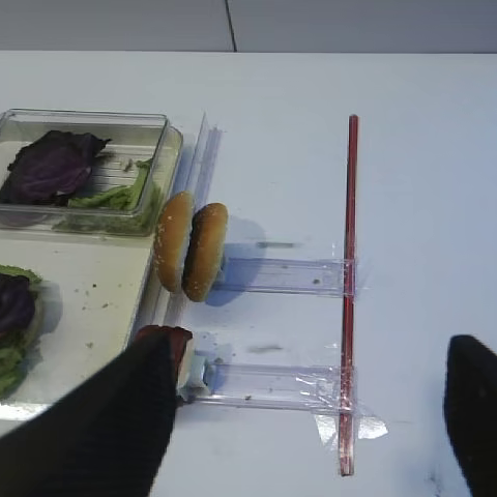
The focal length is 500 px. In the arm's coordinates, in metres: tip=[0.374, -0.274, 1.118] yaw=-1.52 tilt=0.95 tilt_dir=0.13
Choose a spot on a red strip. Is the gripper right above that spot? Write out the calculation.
Red strip: pixel (345, 440)
Going straight down, the gripper lands: below the picture
Offset right in the picture ≈ -0.004 m
Offset up in the picture ≈ 0.043 m
Picture right, in the arm's axes = (cos(yaw), sin(yaw)) = (cos(-1.52), sin(-1.52)) = (0.051, -0.999)
Picture up, in the arm's axes = (-sin(yaw), cos(yaw)) = (0.999, 0.051)
Move = offset right · picture right + offset up · picture up = -0.004 · (0.051, -0.999) + 0.043 · (0.999, 0.051) = (0.043, 0.006) m
Target = tip + move = (0.374, -0.274) + (0.043, 0.006) = (0.417, -0.268) m
Distance to move = √(0.043² + 0.006²) = 0.043 m
Lined up (within 0.02 m)? 0.043 ≥ 0.02, so no
